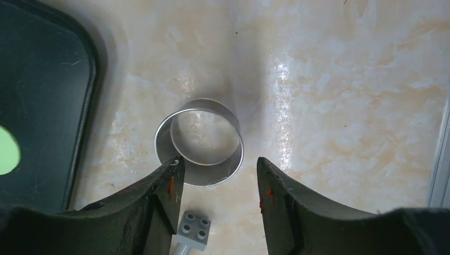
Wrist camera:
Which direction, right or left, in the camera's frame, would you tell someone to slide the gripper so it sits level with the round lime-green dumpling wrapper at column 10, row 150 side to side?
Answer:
Left
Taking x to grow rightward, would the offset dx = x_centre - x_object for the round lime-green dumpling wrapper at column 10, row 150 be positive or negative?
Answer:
Positive
